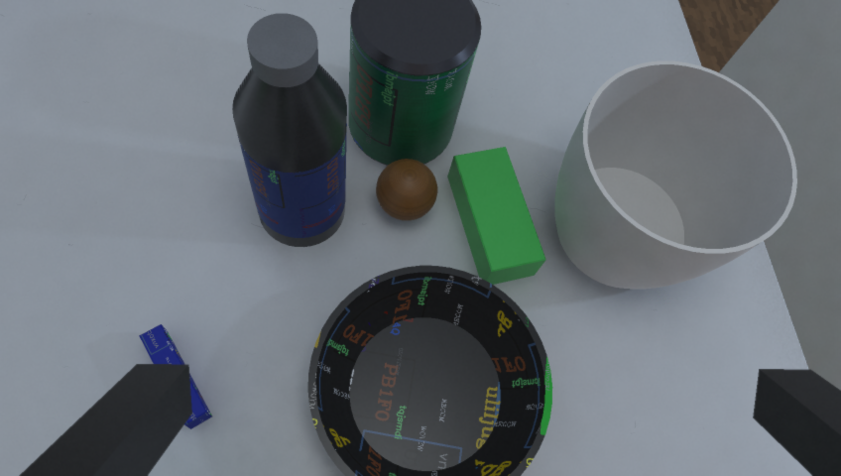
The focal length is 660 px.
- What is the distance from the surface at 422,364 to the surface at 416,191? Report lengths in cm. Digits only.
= 10.5
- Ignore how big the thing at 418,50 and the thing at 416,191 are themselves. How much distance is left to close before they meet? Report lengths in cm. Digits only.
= 0.5
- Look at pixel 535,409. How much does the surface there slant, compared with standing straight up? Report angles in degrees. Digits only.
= 25
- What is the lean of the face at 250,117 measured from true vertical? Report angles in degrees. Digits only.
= 25
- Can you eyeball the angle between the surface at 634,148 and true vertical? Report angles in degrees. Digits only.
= 14
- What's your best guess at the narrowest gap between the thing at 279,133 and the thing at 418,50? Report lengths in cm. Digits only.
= 2.9
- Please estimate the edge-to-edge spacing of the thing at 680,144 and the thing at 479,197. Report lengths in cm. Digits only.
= 1.6
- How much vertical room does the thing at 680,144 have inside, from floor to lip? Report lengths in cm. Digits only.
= 9.6
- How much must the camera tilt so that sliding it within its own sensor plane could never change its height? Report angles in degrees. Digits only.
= 24
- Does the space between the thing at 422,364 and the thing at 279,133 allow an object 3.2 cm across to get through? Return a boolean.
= True
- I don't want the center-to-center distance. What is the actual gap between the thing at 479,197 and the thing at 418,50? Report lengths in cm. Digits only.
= 1.5
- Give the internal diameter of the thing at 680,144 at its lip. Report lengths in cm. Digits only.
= 11.5
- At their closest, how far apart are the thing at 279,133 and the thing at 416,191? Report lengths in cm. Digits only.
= 1.9
